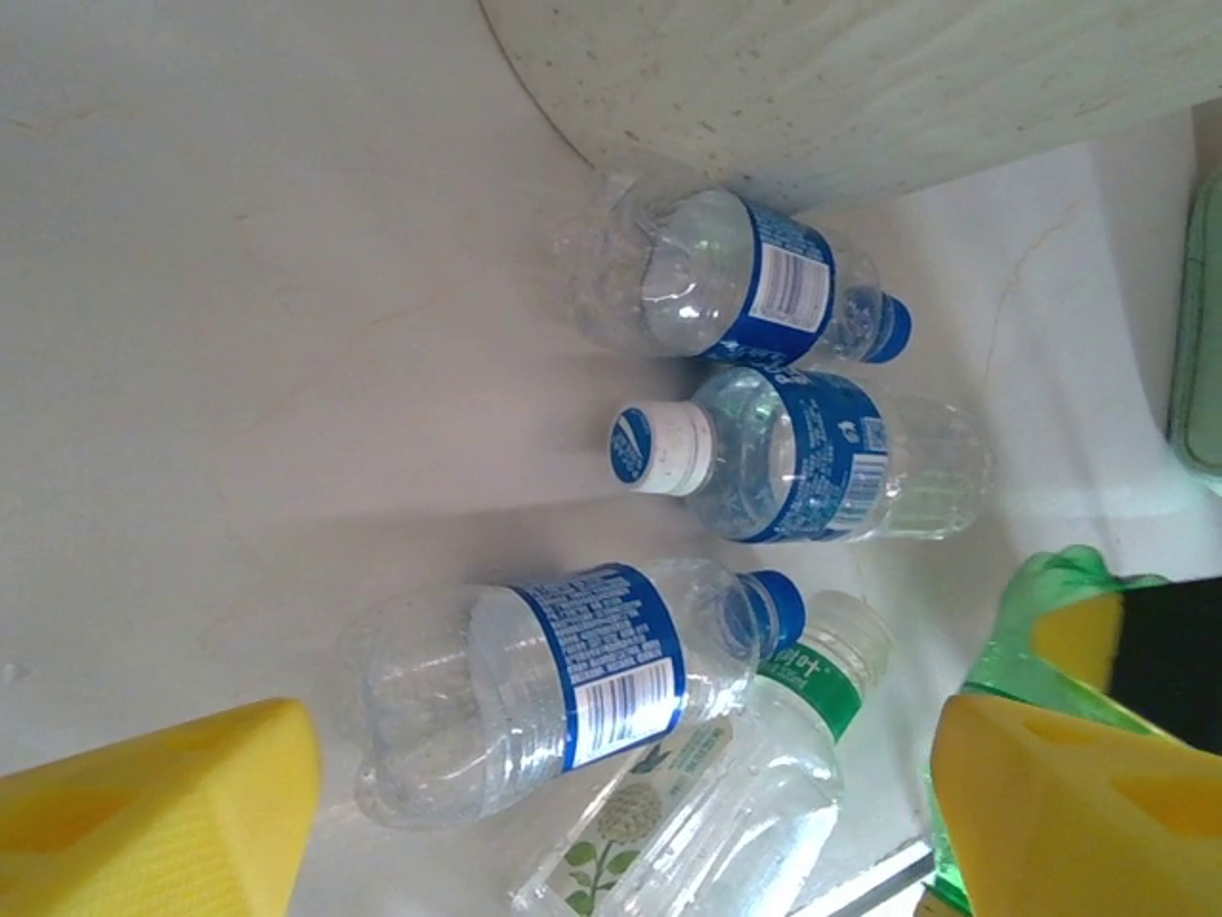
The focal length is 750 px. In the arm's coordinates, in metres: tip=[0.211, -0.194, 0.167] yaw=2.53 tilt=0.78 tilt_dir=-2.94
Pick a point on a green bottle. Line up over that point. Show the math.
Green bottle: at (1054, 581)
Spot straight below the gripper: (331, 617)
Gap right in the image: about 0.247 m
Gap up in the image: about 0.002 m
Image right, in the arm's axes = (cos(yaw), sin(yaw)) = (cos(2.53), sin(2.53)) = (-0.819, 0.574)
Image up, in the arm's axes = (-sin(yaw), cos(yaw)) = (-0.574, -0.819)
Move = gap right * image right + gap up * image up = 0.247 * (-0.819, 0.574) + 0.002 * (-0.574, -0.819) = (-0.203, 0.140) m
Target = tip + move = (0.211, -0.194) + (-0.203, 0.140) = (0.008, -0.054) m
Length of the move = sqrt((-0.203)^2 + 0.140^2) = 0.247 m
Already lined up (within 0.02 m)? 0.247 >= 0.02, so no
